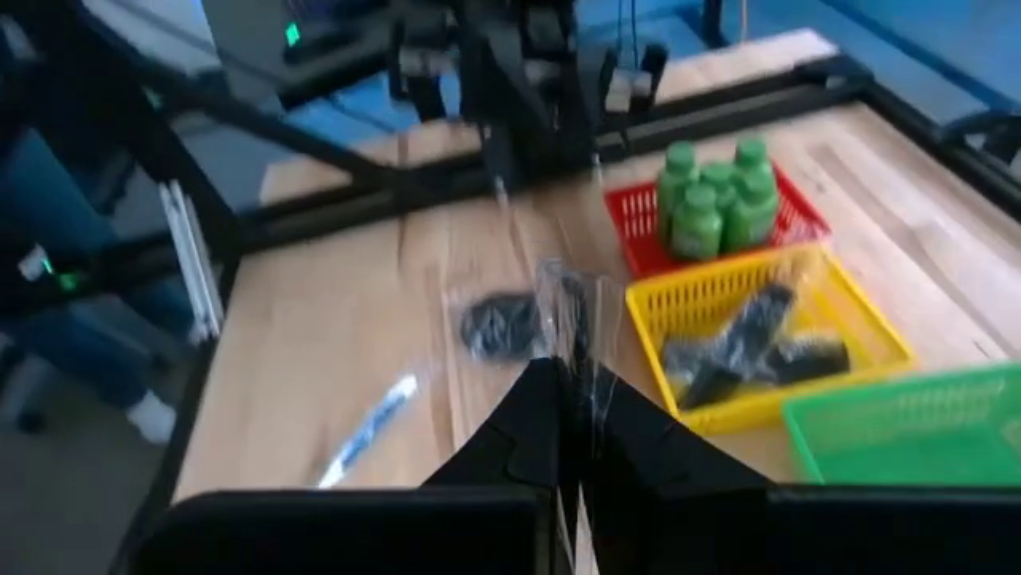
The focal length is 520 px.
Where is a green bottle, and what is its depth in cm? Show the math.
Pixel: (696, 237)
Opposite edges: (695, 259), (700, 184)
Size in the image = sqrt((700 - 695)**2 + (259 - 184)**2) = 75 px
Actual size ~ 5.9 cm
Distance = focal length * actual size / size in the image = 520 * 5.9 / 75 = 40.9 cm
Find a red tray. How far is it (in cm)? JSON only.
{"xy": [803, 226], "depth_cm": 41.2}
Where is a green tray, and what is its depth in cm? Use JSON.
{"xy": [922, 430], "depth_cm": 33.0}
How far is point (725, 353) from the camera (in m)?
0.379
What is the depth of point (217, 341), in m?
0.512
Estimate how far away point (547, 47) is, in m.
0.327
